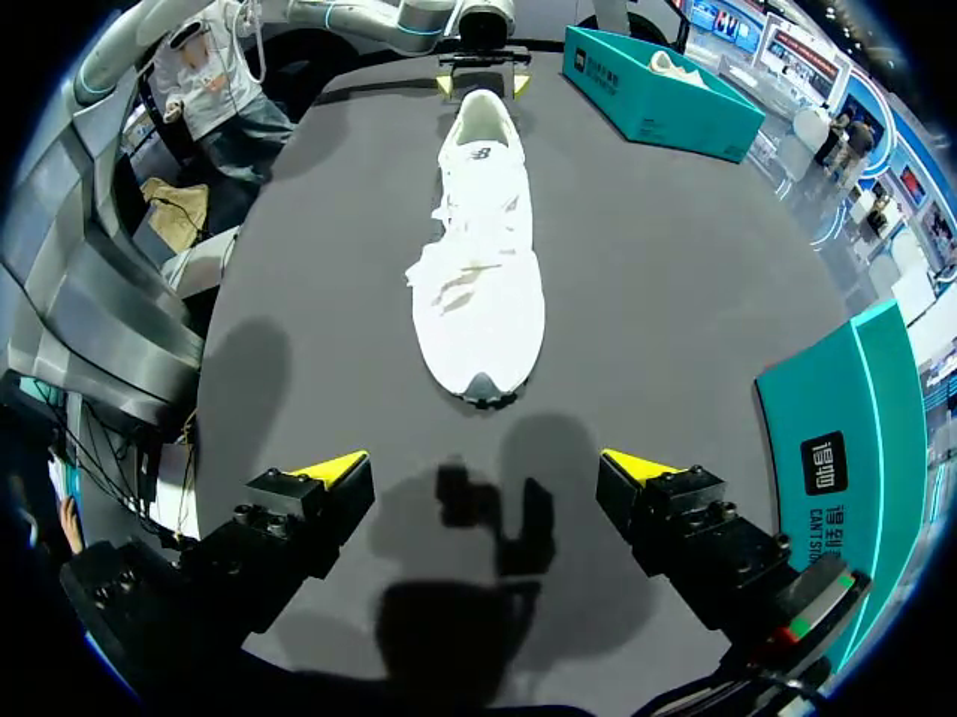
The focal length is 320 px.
When the shoe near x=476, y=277 is pulled away from the teal shoebox, which side of the shoe goes last, right or left?

right

If I push the teal shoebox from its right side, will it move away from the centre or toward the centre of the photo?

toward the centre

If the teal shoebox and the shoe were towed in a line straight toward the camera, would the shoe be in front?

yes

Plotting raw top-origin pixel (x, y) centers on a standard y-up chart, which point sits nearer the chart's bottom, the shoe or the teal shoebox?

the teal shoebox

